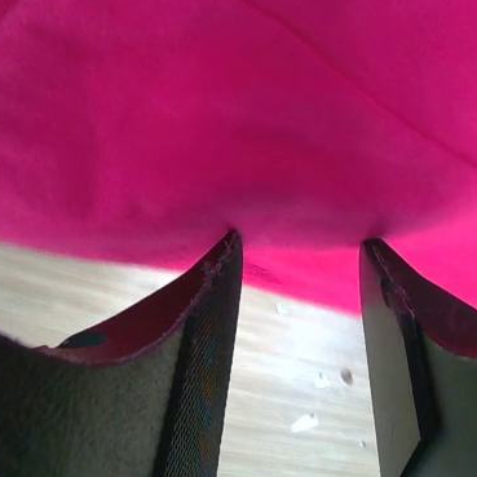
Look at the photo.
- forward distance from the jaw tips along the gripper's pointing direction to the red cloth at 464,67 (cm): 1.9
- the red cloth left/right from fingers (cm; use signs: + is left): -4.0
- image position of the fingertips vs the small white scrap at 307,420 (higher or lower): higher
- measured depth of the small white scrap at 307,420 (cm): 24.8
